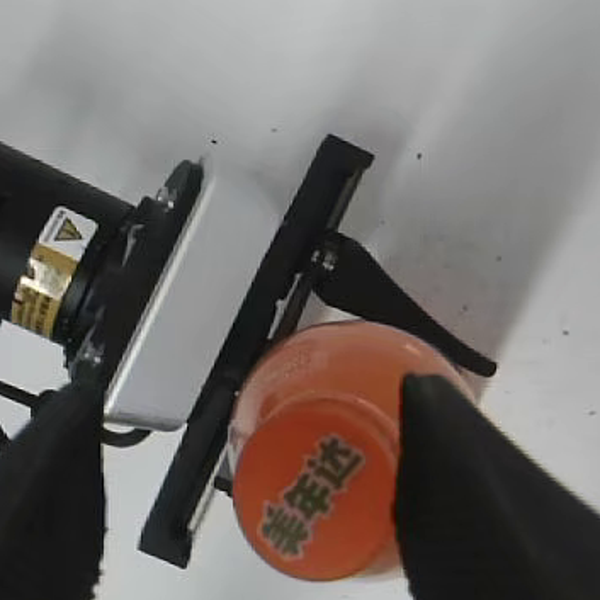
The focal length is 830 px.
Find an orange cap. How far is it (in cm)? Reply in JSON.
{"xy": [315, 481], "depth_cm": 13.8}
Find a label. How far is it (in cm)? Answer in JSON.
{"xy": [65, 237], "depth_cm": 26.7}
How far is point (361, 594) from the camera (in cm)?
37.9
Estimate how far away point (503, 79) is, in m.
0.368
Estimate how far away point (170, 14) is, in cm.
40.9
